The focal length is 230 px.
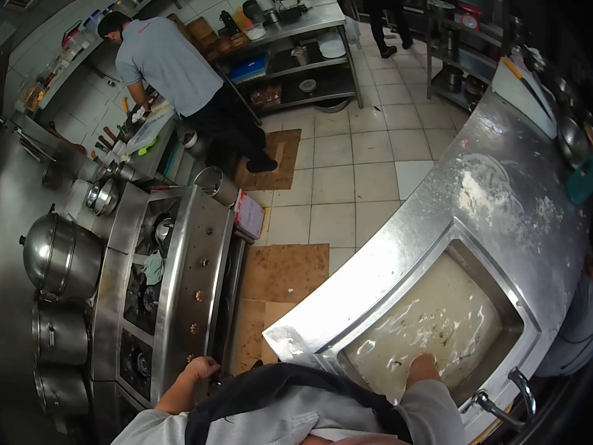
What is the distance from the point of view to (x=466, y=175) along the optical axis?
0.48 meters

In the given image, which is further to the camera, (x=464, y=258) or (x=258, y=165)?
(x=258, y=165)

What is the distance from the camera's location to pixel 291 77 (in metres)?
1.73

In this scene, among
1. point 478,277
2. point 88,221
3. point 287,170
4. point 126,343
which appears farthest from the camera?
point 287,170

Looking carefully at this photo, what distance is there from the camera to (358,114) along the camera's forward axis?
1747 millimetres

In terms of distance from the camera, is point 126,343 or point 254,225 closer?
point 126,343

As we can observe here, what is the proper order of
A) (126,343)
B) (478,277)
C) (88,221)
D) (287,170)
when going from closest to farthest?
(478,277) → (126,343) → (88,221) → (287,170)

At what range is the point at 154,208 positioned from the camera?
1.04 m

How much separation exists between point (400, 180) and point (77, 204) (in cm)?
213.6

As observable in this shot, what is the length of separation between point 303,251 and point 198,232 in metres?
0.69

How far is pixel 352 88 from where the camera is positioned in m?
1.70

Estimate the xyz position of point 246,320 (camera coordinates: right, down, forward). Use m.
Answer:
(-0.327, 0.667, 1.414)

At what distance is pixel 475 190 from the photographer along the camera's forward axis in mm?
462

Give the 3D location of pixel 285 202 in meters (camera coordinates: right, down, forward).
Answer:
(-0.081, -0.147, 1.649)

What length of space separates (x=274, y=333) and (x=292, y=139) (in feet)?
5.44

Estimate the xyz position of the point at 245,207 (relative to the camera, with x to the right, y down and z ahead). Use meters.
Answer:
(-0.325, -0.096, 1.440)

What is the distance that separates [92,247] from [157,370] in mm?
691

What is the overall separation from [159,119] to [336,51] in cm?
128.9

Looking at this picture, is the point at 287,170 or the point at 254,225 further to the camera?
the point at 287,170

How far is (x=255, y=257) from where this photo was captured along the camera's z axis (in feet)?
5.14

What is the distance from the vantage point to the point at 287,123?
1955mm

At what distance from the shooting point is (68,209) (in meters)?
0.88

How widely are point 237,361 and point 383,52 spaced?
10.190 feet
